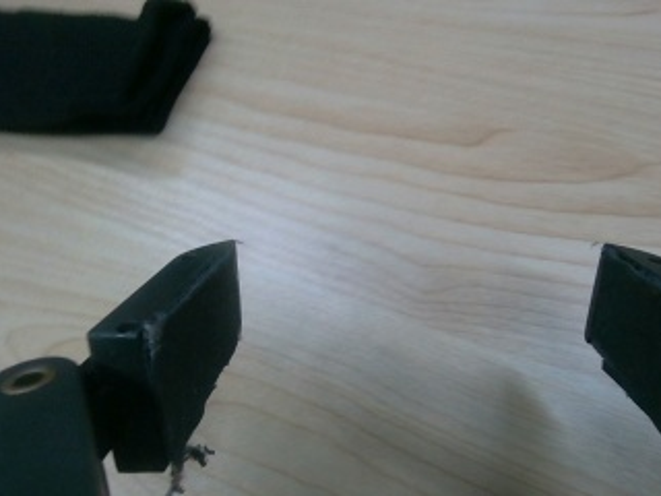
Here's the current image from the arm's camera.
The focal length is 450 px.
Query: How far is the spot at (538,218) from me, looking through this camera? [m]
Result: 0.144 m
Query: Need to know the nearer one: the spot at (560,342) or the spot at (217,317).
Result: The spot at (217,317)
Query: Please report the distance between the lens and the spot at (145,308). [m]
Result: 0.071 m
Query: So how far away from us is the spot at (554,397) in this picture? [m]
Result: 0.113 m
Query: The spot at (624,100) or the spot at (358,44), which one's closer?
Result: The spot at (624,100)
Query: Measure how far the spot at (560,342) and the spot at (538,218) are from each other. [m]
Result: 0.043 m
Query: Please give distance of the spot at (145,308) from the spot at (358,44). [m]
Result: 0.173 m
